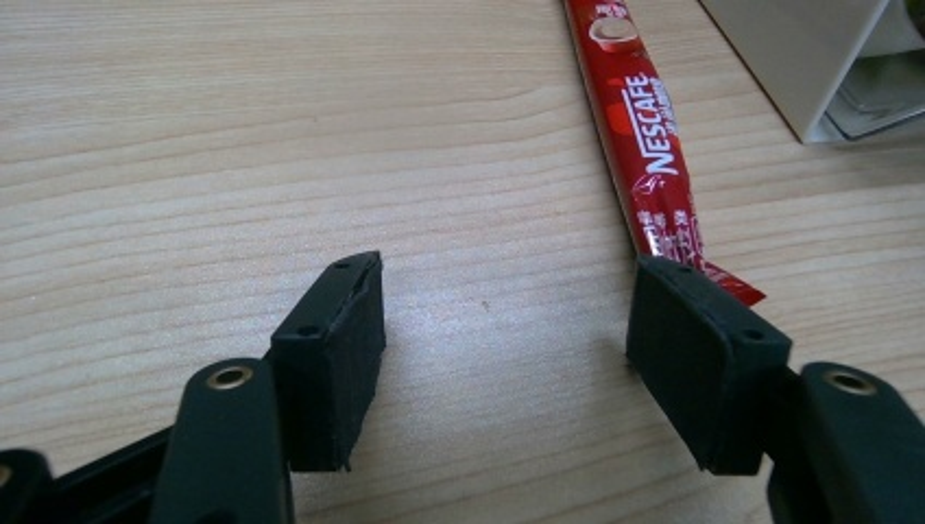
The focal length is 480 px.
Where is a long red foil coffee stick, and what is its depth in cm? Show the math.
Pixel: (631, 103)
Endpoints: (611, 175), (680, 142)
Size in the image = √((680 − 611)² + (175 − 142)²) = 76 px
Physical size ≈ 1.9 cm
Distance from the camera = focal length × physical size / size in the image = 480 × 1.9 / 76 = 12.0 cm
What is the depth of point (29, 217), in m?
0.12
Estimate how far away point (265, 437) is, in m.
0.05
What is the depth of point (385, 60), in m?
0.16
